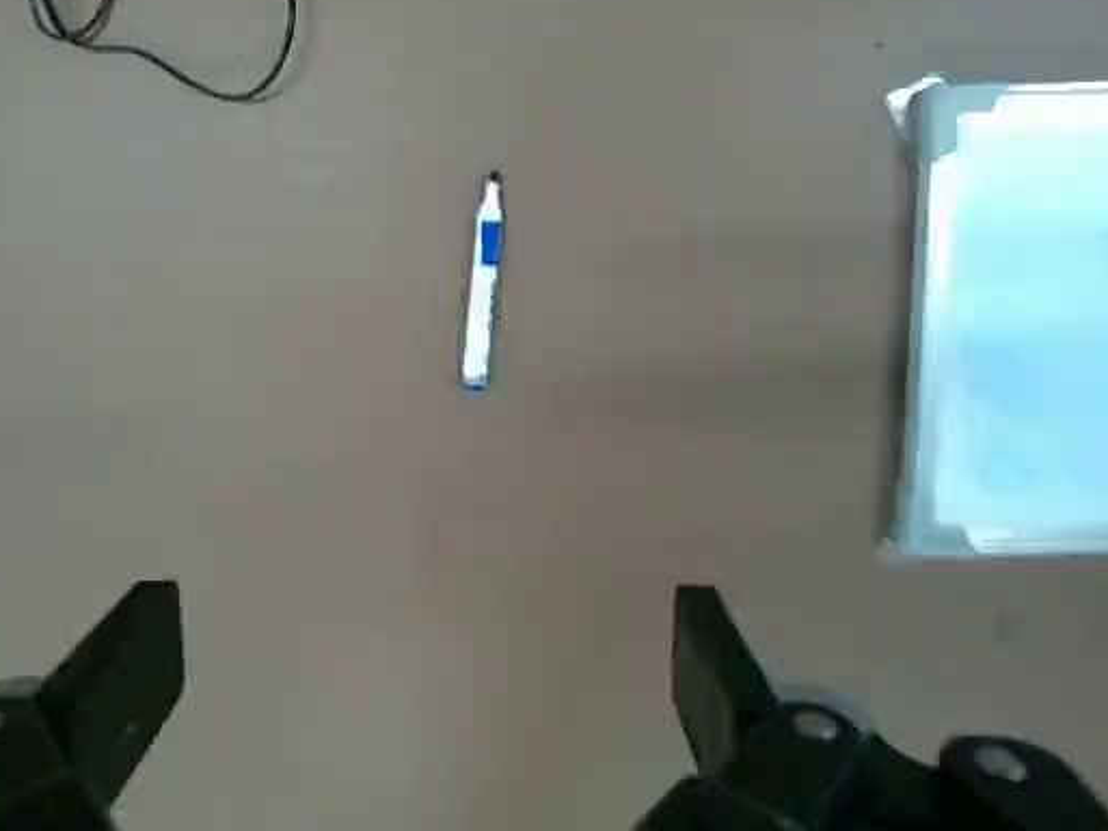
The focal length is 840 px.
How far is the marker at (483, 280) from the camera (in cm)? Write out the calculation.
Actual size ≈ 13.7 cm
Opposite edges: (474, 390), (493, 172)
Size in pixels = √((493 − 474)² + (390 − 172)²) = 219 px
Depth = focal length × actual size ÷ size in pixels = 840 × 13.7 ÷ 219 = 52.5 cm
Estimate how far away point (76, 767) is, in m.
0.107
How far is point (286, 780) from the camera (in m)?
0.590
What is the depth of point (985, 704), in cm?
56.3
